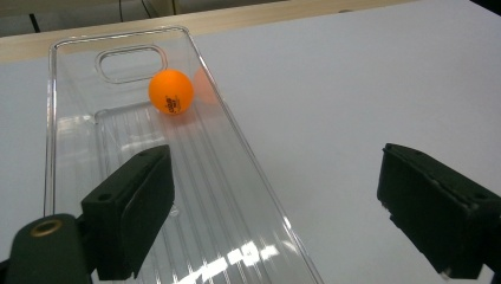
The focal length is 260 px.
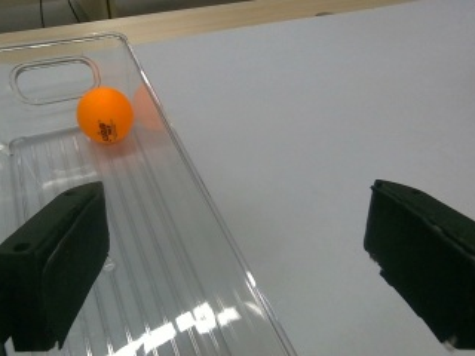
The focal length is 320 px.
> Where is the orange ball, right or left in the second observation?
Left.
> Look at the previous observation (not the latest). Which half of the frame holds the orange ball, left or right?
Left.
